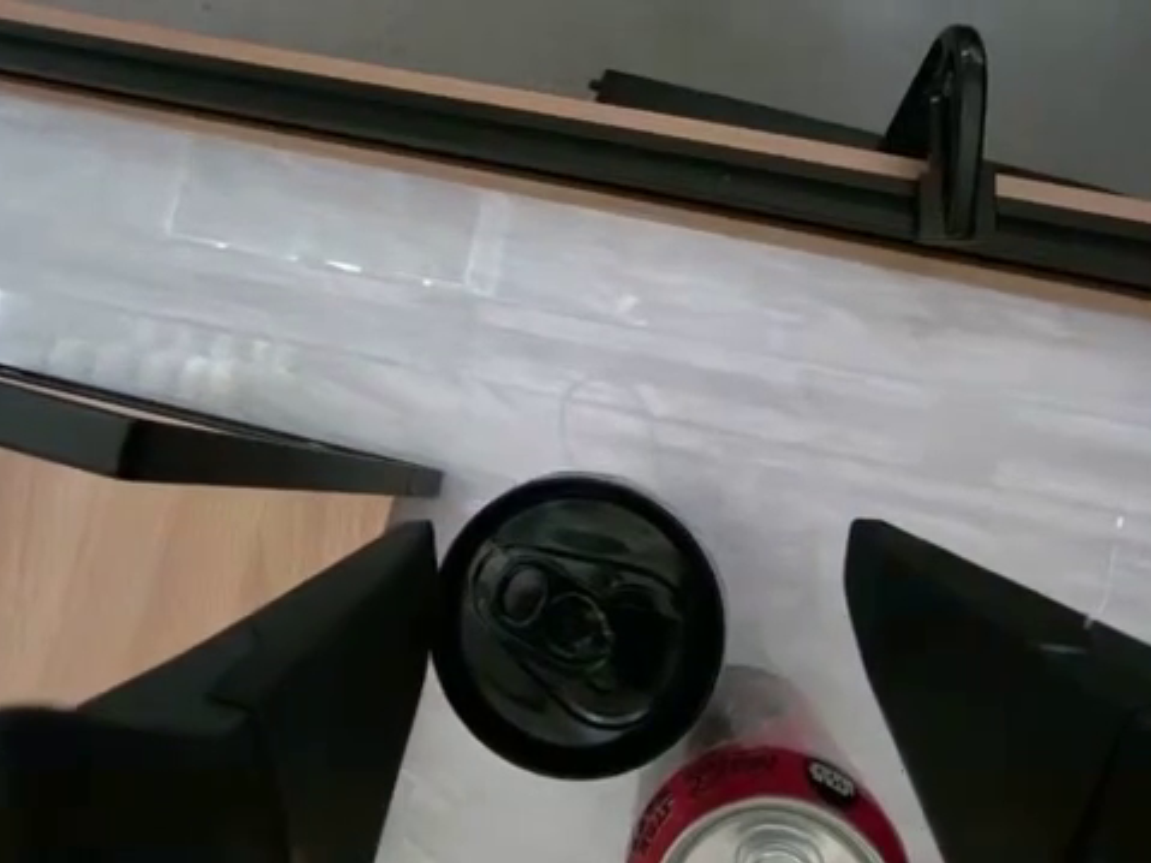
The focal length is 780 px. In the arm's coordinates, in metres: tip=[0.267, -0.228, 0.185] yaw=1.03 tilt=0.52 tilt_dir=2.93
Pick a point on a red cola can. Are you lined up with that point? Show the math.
Red cola can: at (760, 801)
Where the gripper would land: (667, 560)
Offset right in the image ≈ 0.017 m
Offset up in the image ≈ -0.054 m
Image right, in the arm's axes = (cos(yaw), sin(yaw)) = (cos(1.03), sin(1.03)) = (0.515, 0.857)
Image up, in the arm's axes = (-sin(yaw), cos(yaw)) = (-0.857, 0.515)
Move = offset right · image right + offset up · image up = 0.017 · (0.515, 0.857) + (-0.054) · (-0.857, 0.515) = (0.055, -0.013) m
New position = tip + move = (0.267, -0.228) + (0.055, -0.013) = (0.322, -0.241) m
Distance to move = √(0.055² + (-0.013)²) = 0.057 m
Lined up (within 0.02 m)? 0.057 ≥ 0.02, so no
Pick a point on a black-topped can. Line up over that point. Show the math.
Black-topped can: at (580, 645)
Where the gripper would land: (667, 560)
Offset right in the image ≈ -0.016 m
Offset up in the image ≈ -0.016 m
Image right, in the arm's axes = (cos(yaw), sin(yaw)) = (cos(1.03), sin(1.03)) = (0.515, 0.857)
Image up, in the arm's axes = (-sin(yaw), cos(yaw)) = (-0.857, 0.515)
Move = offset right · image right + offset up · image up = -0.016 · (0.515, 0.857) + (-0.016) · (-0.857, 0.515) = (0.005, -0.022) m
New position = tip + move = (0.267, -0.228) + (0.005, -0.022) = (0.272, -0.250) m
Distance to move = √(0.005² + (-0.022)²) = 0.023 m
Lined up already (within 0.02 m)? 0.023 ≥ 0.02, so no
